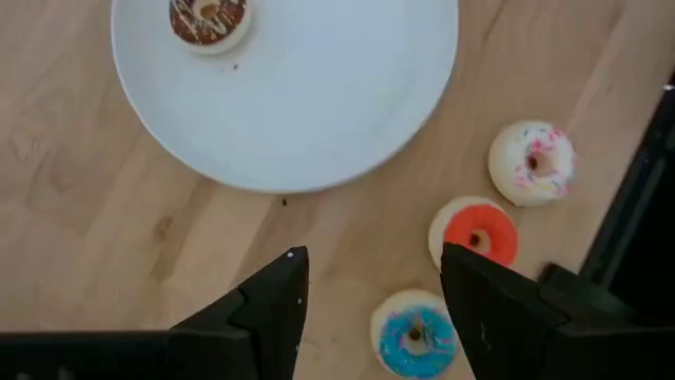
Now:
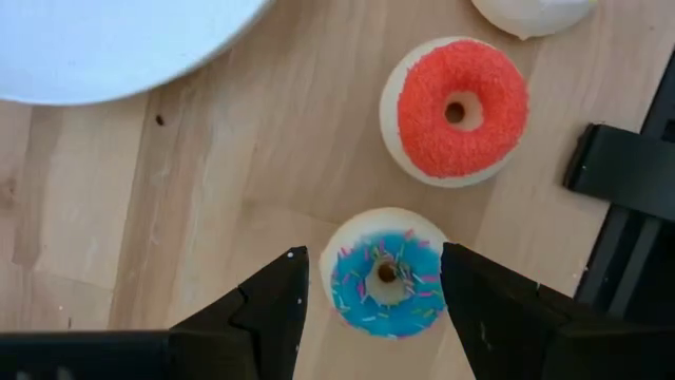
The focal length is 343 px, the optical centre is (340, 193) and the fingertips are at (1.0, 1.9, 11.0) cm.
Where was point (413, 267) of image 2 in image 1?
[435, 332]
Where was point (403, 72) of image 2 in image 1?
[450, 212]
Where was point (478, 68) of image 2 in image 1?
[492, 218]
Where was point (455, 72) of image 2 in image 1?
[479, 218]
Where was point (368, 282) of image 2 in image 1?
[404, 337]
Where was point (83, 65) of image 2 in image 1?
[252, 165]
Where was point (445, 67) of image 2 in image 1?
[474, 214]
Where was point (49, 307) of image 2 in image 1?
[163, 311]
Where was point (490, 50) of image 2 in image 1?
[499, 210]
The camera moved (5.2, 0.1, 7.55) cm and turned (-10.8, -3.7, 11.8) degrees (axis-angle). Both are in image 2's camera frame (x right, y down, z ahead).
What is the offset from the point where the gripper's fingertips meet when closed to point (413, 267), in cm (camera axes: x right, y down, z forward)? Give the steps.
Same point in image 1: (435, 332)
Lens distortion: small
Corrected for the turn = (435, 332) rotated by (10.8, 3.7, -11.8) degrees = (473, 240)
Shift in x = 473 - 413 = 60 px
Pixels from centre = 473 - 340 = 133 px
Depth = (focal length * move right - pixels from centre * move ahead) / shift = (343 * 5.2 - 133 * 7.55) / 60 = (1783.6 - 1004.15) / 60 = 779.45 / 60 = 13.0 cm
Right of the camera = (x - centre x) * depth / focal length = (413 - 340) * 13.0 / 343 = 2.8 cm
Down from the camera = (y - centre y) * depth / focal length = (267 - 193) * 13.0 / 343 = 2.8 cm
Offset = (right, down, depth) - fingertips = (2.8, 2.8, 13.0) - (1.0, 1.9, 11.0) = (1.8, 0.9, 2.0) cm
Between the fingers? no
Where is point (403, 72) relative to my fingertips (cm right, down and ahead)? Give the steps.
Same point in image 1: (450, 212)
Lens distortion: small
Corrected for the turn = (450, 212) rotated by (10.8, 3.7, -11.8) degrees = (471, 121)
Shift in x = 471 - 403 = 68 px
Pixels from centre = 471 - 340 = 131 px
Depth = (focal length * move right - pixels from centre * move ahead) / shift = (343 * 5.2 - 131 * 7.55) / 68 = (1783.6 - 989.05) / 68 = 794.55 / 68 = 11.7 cm
Right of the camera = (x - centre x) * depth / focal length = (403 - 340) * 11.7 / 343 = 2.1 cm
Down from the camera = (y - centre y) * depth / focal length = (72 - 193) * 11.7 / 343 = -4.1 cm
Offset = (right, down, depth) - fingertips = (2.1, -4.1, 11.7) - (1.0, 1.9, 11.0) = (1.1, -6.0, 0.7) cm
Between the fingers? no
